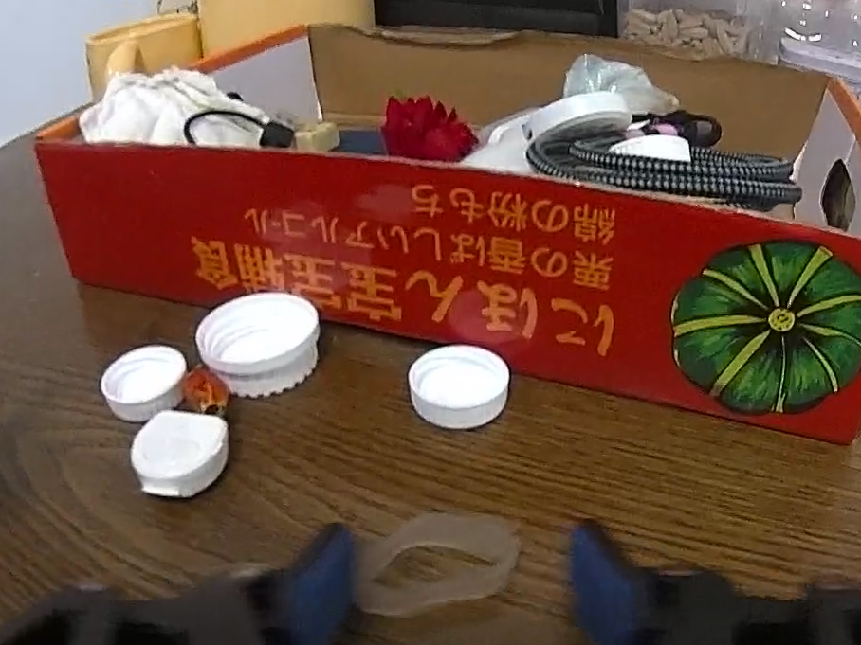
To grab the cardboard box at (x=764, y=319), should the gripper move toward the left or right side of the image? right
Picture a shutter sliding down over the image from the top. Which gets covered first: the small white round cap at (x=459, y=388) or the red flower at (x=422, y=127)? the red flower
